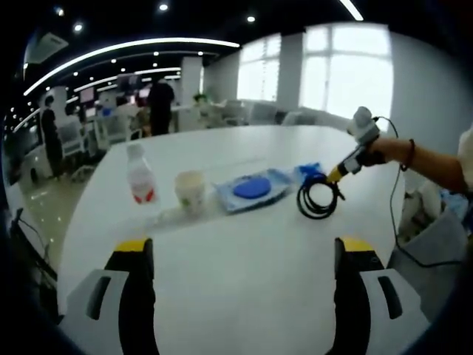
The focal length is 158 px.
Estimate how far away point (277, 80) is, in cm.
290.1
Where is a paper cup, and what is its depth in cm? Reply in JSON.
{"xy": [191, 192], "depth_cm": 29.0}
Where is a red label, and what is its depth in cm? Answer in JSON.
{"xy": [149, 196], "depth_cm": 25.2}
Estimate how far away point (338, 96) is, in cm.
194.0
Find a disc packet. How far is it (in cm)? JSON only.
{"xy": [252, 189], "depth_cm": 40.8}
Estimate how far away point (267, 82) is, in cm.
317.7
